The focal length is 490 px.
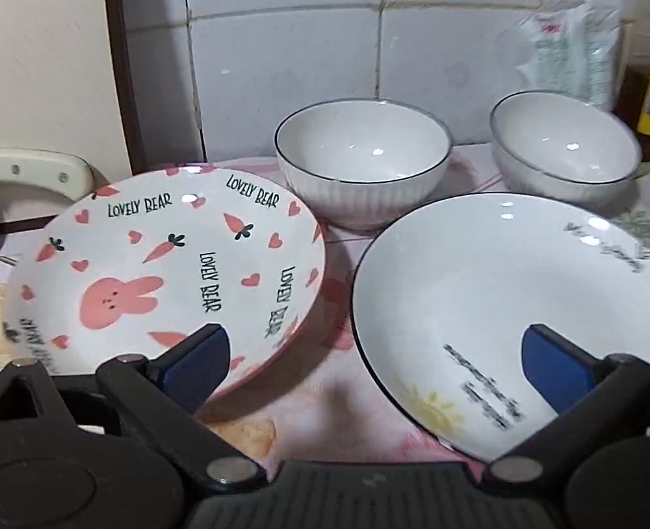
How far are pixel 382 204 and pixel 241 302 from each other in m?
0.101

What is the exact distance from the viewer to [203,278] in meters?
0.292

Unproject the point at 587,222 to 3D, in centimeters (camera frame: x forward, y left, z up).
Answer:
(28.6, -17.2, 2.5)

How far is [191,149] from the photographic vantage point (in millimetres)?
395

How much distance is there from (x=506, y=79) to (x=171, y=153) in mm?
303

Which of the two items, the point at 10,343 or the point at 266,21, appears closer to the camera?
the point at 10,343

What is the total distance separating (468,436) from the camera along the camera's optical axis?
0.203 meters

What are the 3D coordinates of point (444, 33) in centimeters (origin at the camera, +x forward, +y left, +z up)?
(36.1, -9.8, 19.1)

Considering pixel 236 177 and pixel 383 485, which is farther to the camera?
pixel 236 177

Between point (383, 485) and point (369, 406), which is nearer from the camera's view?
point (383, 485)

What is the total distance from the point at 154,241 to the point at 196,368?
0.217 metres

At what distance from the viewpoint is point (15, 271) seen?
0.262m

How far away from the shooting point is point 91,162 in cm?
32.2

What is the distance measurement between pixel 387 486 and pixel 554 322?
0.233 meters

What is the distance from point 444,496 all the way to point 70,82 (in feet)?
1.112

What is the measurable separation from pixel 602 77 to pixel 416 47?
0.584 feet

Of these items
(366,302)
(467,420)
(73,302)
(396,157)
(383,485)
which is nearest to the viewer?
(383,485)

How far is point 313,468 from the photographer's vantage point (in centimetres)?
6.5

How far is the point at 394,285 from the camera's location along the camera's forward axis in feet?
0.864

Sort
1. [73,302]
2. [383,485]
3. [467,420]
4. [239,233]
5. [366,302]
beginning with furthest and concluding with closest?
[239,233] > [73,302] > [366,302] > [467,420] > [383,485]

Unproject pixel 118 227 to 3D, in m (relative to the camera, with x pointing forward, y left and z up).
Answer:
(0.321, 0.146, 0.023)

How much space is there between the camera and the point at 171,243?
318 millimetres

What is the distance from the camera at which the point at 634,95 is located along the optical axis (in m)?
0.383
